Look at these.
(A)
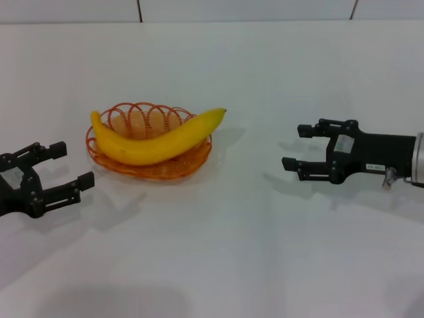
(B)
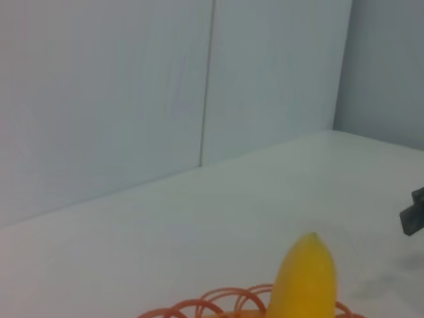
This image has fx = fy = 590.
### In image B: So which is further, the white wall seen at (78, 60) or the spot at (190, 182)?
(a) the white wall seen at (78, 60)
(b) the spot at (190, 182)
b

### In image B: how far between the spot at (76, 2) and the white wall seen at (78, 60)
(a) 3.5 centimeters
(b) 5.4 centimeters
b

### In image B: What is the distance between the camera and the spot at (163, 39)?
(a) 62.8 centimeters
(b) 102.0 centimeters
a

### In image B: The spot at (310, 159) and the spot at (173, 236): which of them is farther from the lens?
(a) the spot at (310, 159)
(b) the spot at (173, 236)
a

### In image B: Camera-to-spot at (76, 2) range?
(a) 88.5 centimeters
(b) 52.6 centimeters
b

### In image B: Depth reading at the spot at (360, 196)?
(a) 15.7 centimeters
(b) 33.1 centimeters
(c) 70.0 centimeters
c

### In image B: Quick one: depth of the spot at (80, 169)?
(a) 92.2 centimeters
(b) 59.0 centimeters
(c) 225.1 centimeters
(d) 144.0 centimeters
b

